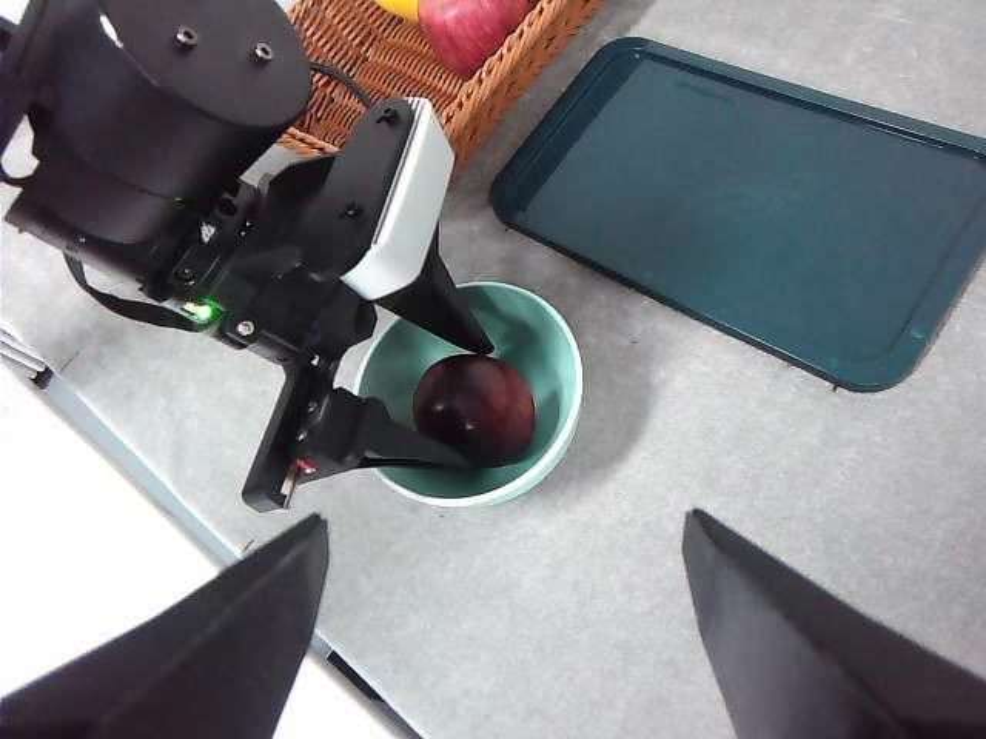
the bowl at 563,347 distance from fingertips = 23 cm
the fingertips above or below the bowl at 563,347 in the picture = below
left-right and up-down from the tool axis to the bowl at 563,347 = 3 cm to the right, then 5 cm down
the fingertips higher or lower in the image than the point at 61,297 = lower
